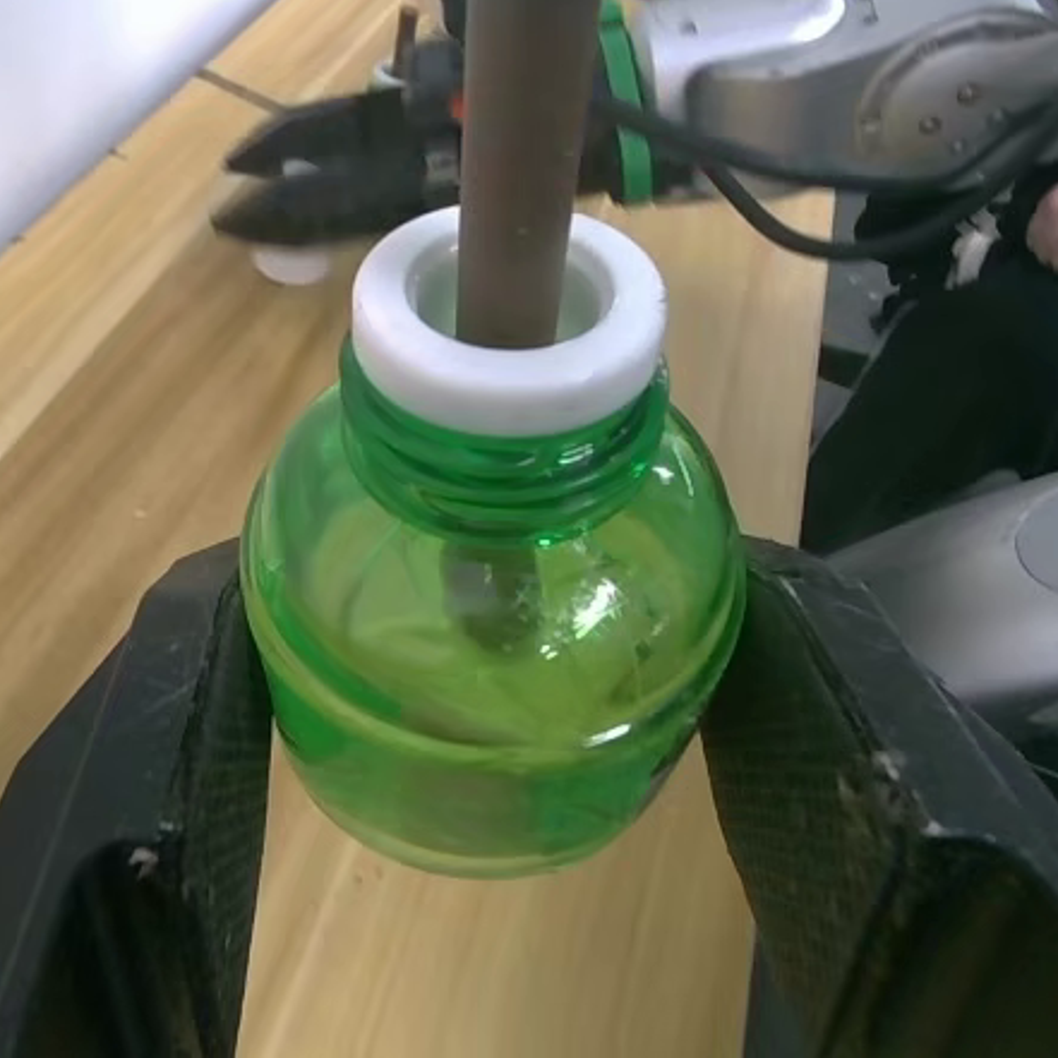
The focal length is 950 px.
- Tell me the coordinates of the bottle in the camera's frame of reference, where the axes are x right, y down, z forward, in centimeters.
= (0.6, 0.7, 6.8)
